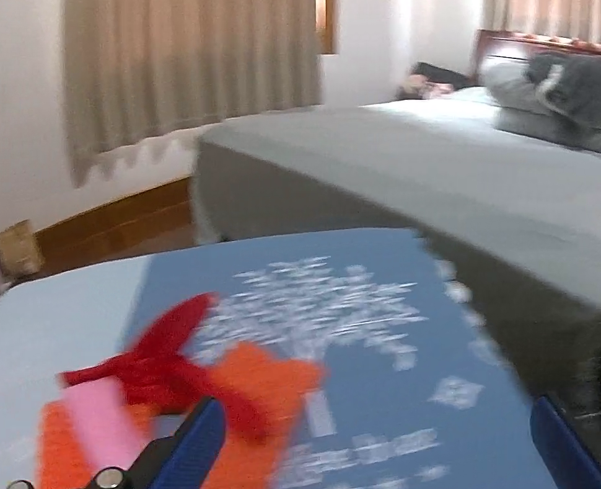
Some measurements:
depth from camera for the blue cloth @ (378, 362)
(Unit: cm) Around 27.1 cm
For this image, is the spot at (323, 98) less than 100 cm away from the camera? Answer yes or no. No
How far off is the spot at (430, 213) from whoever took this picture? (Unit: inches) Around 26.3 in
